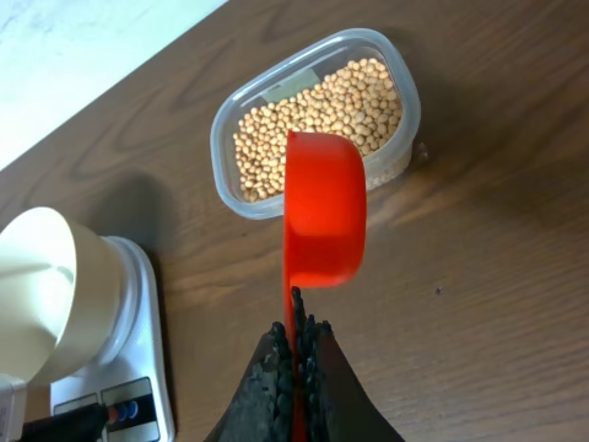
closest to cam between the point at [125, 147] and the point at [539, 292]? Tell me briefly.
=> It's the point at [539, 292].
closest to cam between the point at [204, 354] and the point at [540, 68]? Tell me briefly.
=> It's the point at [540, 68].
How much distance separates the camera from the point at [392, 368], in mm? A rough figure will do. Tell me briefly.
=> I'd say 286mm.
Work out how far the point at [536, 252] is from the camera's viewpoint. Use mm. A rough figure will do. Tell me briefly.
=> It's 263mm away.
